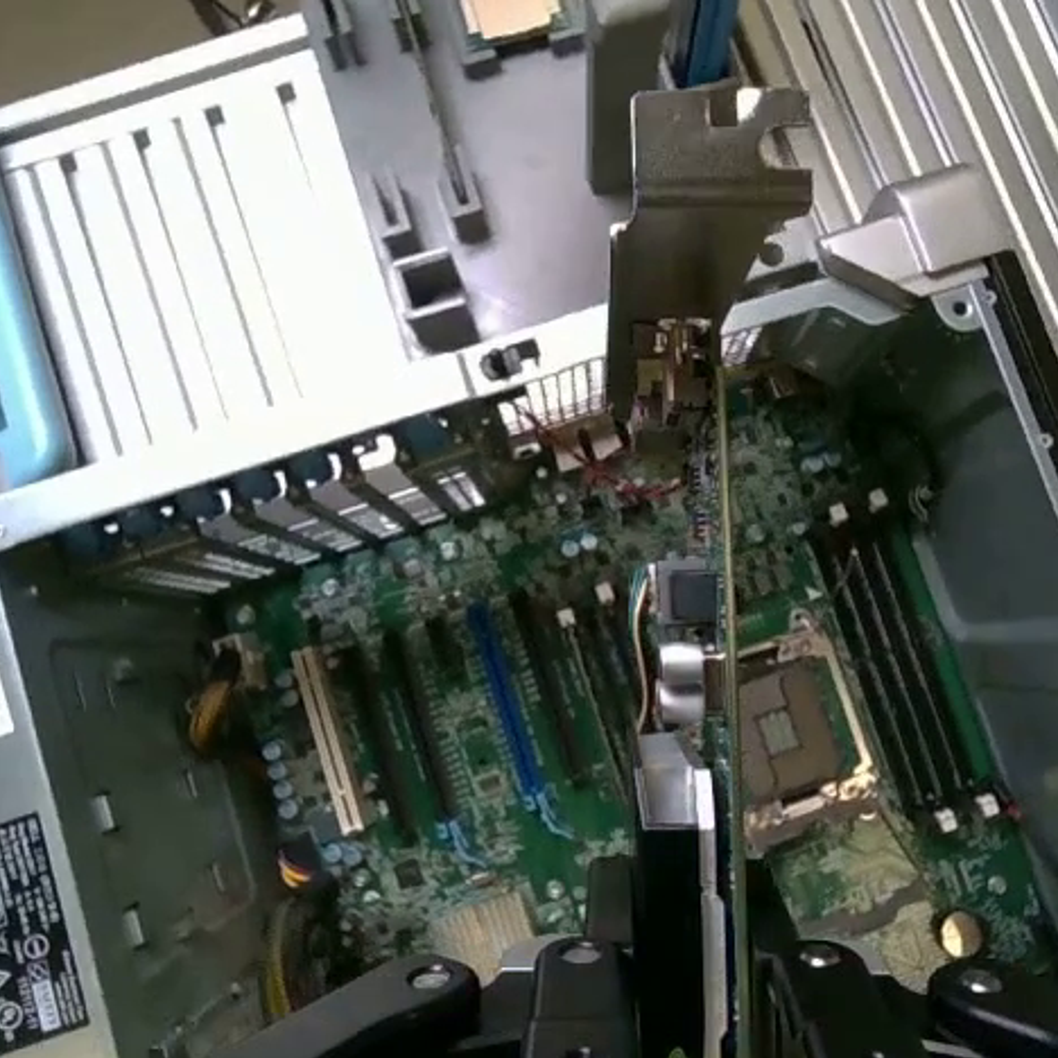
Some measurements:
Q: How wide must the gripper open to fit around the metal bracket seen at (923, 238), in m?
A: 0.038
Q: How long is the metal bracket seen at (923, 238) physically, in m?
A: 0.058
